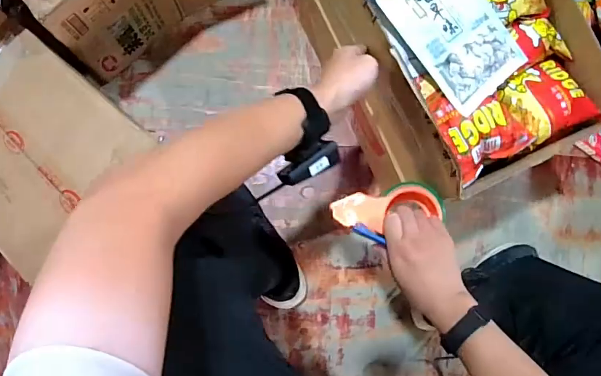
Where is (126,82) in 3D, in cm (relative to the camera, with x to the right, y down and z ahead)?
(-37.2, -22.7, 88.6)

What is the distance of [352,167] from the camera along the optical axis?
881mm

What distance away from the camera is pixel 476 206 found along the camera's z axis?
34.75 inches

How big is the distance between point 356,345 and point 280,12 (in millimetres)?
709

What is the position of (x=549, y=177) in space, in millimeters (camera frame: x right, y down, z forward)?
(556, -29, 888)

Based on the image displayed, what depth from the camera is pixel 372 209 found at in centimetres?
56.1

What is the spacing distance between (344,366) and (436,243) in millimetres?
440

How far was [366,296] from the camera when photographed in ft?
2.814

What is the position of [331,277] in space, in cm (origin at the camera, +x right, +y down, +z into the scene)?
(6.0, 17.4, 85.8)

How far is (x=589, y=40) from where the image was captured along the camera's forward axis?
554 mm

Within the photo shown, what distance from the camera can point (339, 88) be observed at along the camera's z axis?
0.475 m

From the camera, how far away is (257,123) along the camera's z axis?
41.5 cm

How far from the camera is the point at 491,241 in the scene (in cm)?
87.5

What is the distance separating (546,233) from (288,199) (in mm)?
575

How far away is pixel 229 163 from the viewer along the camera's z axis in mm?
384
